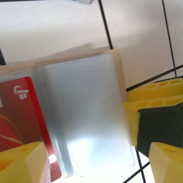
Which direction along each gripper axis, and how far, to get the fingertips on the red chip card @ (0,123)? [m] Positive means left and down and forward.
(0.067, -0.008, 0.014)
